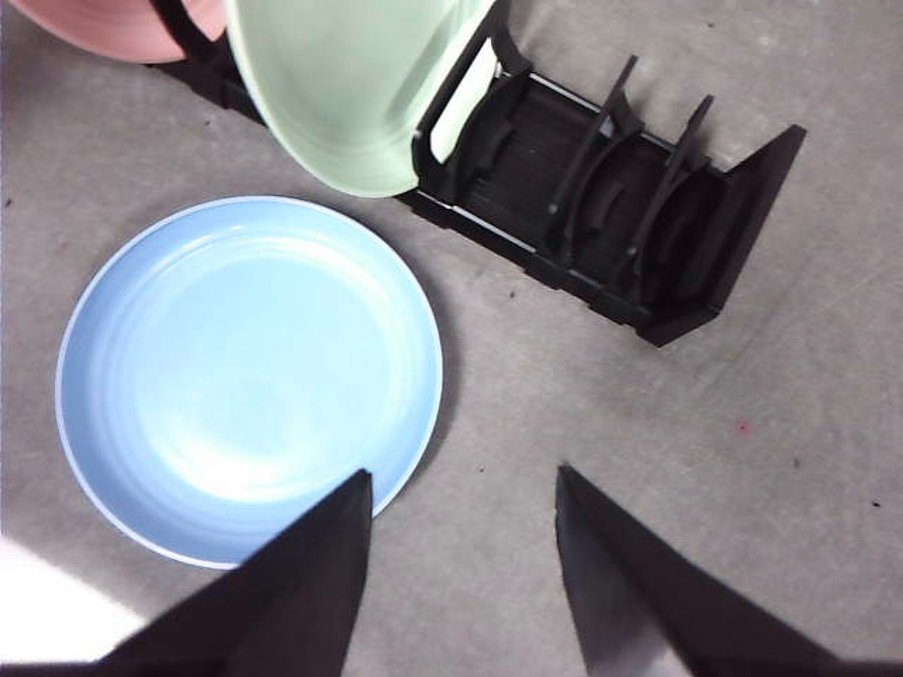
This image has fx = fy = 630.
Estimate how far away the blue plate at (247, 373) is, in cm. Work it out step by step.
Physical size ~ 20.3 cm
Edge pixels: (62, 441), (430, 308)
Apparent size = sqrt((430 - 62)**2 + (441 - 308)**2) = 391 px
Depth = focal length * physical size / apparent size = 630 * 20.3 / 391 = 32.7 cm
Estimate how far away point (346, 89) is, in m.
0.340
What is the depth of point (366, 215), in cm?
39.3
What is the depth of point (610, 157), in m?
0.389
